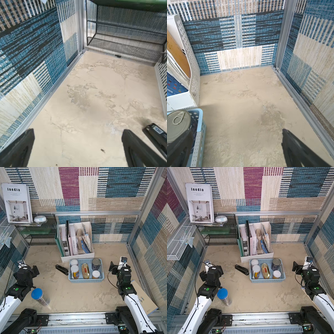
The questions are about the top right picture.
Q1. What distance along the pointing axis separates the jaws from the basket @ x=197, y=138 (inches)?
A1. About 3.1 inches

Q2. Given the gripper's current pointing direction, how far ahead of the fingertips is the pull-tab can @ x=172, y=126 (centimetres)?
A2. About 9.2 centimetres

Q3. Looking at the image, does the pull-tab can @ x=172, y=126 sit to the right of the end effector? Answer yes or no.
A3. No

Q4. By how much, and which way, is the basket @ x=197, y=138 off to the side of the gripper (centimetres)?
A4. 9.4 centimetres to the left

